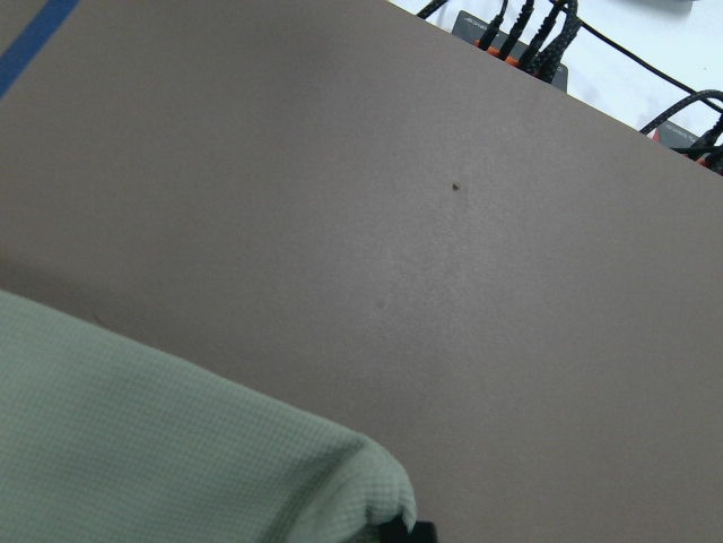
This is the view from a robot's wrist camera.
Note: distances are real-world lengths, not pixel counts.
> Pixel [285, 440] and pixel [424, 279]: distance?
91 millimetres
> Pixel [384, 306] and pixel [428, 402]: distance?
43 millimetres
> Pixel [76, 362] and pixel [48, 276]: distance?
36 millimetres
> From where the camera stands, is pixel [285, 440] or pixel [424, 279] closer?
pixel [285, 440]
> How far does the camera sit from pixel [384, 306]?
217 millimetres
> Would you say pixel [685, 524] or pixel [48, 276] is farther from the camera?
pixel [685, 524]
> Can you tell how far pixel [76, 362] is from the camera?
175 millimetres
